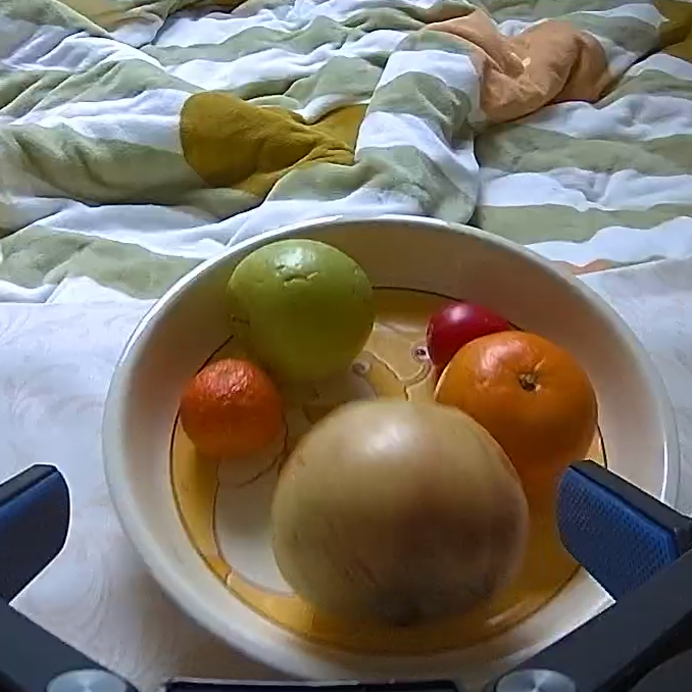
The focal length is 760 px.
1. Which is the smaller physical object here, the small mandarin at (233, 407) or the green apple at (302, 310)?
small mandarin
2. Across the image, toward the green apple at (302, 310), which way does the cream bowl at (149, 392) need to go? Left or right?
right
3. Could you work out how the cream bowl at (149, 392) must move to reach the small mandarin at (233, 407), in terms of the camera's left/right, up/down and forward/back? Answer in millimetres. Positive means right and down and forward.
31, 3, -12
